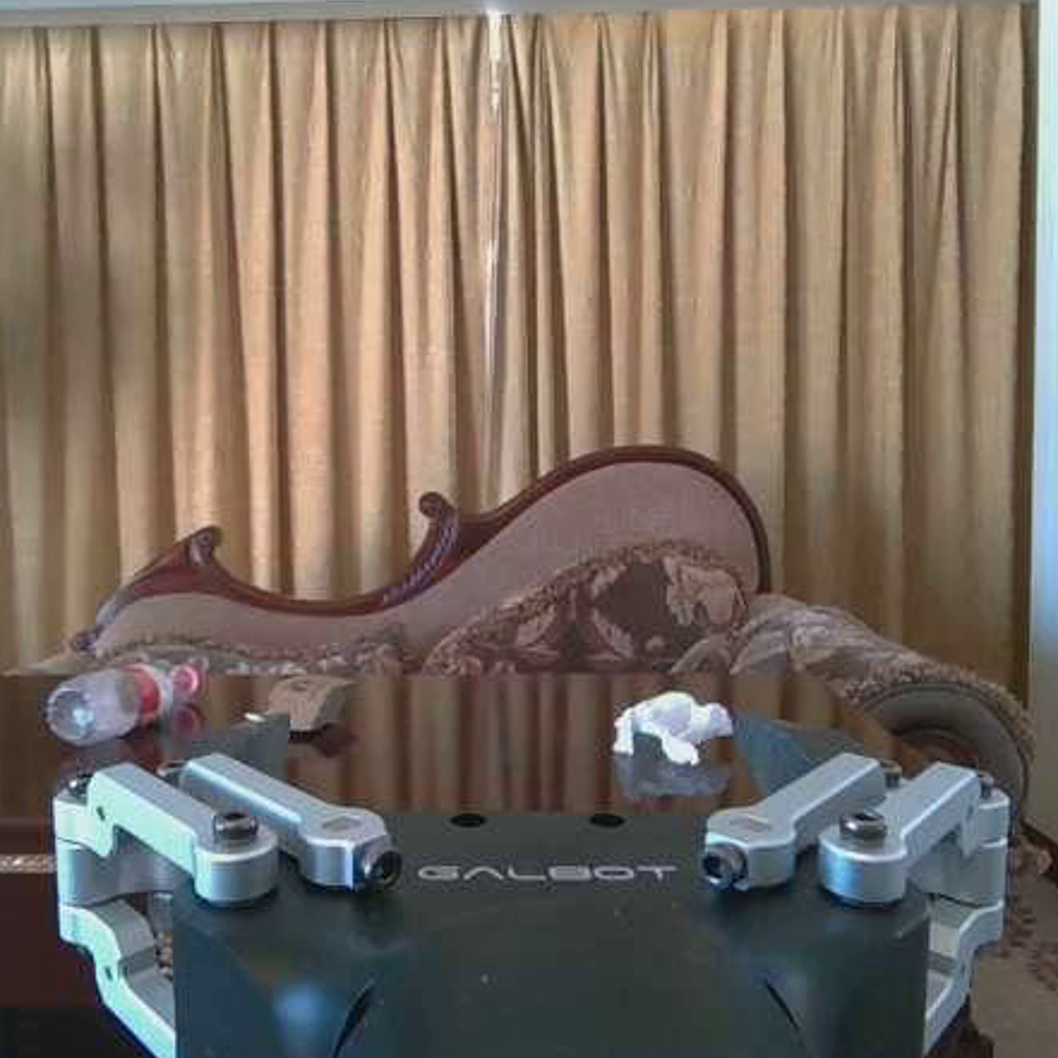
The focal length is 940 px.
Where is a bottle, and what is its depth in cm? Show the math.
Pixel: (99, 706)
Endpoints: (119, 667), (133, 728)
Size in pixels = √((133 - 119)² + (728 - 667)²) = 63 px
Physical size ≈ 5.8 cm
Depth = focal length × physical size / size in pixels = 940 × 5.8 / 63 = 86.5 cm
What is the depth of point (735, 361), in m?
2.835
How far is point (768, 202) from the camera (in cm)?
277.8
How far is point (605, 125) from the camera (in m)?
2.795
